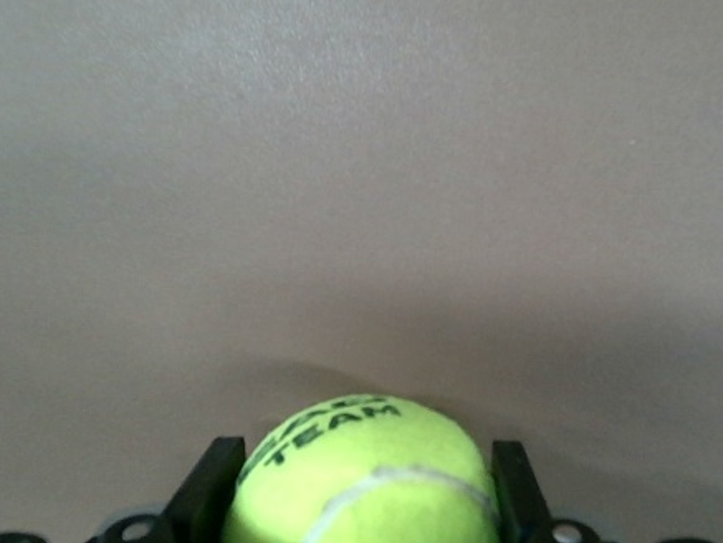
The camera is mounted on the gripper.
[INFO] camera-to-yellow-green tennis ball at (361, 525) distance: 12.3 centimeters.
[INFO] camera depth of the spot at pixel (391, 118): 16.9 centimeters.
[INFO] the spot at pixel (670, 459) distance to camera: 17.1 centimeters.
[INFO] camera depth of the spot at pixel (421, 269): 17.3 centimeters.
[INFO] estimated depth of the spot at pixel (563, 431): 17.4 centimeters.
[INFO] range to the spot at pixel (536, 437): 17.5 centimeters.
